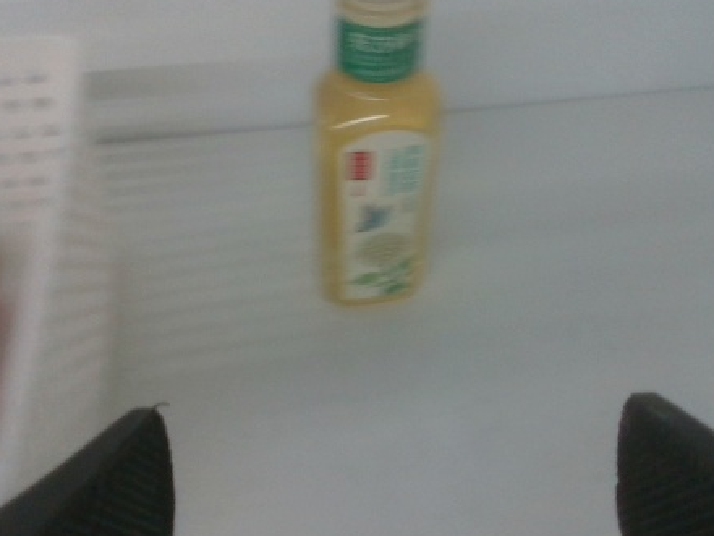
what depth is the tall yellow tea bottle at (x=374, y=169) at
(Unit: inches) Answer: 14.2 inches
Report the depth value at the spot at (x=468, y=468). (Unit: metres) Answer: 0.362 metres
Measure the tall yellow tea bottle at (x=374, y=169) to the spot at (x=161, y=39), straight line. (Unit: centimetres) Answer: 22.5 centimetres
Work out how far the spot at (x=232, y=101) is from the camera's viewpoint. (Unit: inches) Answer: 21.4 inches
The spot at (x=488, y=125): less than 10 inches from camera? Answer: No
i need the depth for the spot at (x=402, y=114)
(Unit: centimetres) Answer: 34.2 centimetres
